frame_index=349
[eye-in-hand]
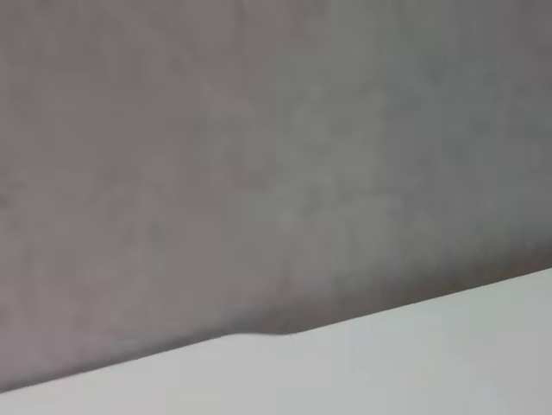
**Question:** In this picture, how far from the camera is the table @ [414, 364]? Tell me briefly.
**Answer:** Estimated at 41.6 centimetres.

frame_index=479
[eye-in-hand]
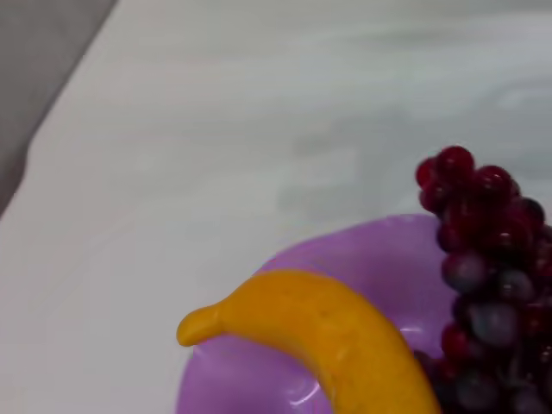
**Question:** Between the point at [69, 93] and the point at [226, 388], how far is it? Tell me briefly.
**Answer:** Around 45.6 centimetres.

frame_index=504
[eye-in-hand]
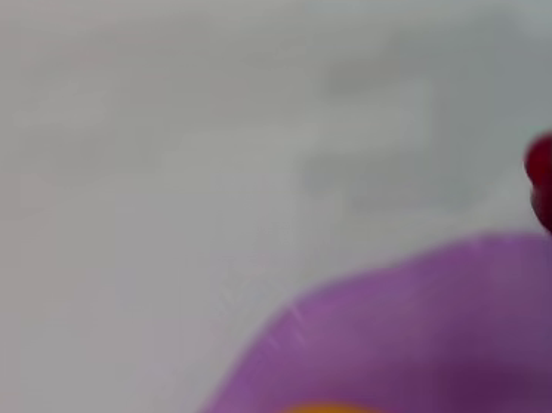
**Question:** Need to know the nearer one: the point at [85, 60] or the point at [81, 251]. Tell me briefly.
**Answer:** the point at [81, 251]

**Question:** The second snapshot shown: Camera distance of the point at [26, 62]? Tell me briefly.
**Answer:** About 61.1 centimetres from the camera.

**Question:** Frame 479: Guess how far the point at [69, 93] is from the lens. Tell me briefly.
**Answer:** Looks like 63.7 centimetres.

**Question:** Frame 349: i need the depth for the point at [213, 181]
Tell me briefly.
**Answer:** It's 40.9 centimetres away.

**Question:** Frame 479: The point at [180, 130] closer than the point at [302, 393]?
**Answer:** No

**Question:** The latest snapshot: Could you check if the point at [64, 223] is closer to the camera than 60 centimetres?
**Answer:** Yes

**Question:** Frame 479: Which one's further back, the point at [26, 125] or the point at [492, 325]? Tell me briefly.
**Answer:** I'd go with the point at [26, 125].

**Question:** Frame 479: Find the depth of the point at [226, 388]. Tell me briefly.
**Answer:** It's about 32.2 centimetres away.

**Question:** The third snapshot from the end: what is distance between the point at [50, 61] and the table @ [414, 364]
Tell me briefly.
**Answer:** Around 34.9 centimetres.

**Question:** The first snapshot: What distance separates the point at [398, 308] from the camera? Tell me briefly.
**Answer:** About 47.2 centimetres from the camera.

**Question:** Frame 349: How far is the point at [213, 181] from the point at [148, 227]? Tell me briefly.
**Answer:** roughly 6.2 centimetres

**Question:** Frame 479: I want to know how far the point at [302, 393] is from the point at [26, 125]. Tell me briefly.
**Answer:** 46.1 centimetres

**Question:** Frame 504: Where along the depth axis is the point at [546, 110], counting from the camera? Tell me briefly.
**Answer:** It's 40.6 centimetres away.

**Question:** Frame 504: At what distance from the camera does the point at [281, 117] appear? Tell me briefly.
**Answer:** It's roughly 45.6 centimetres from the lens.

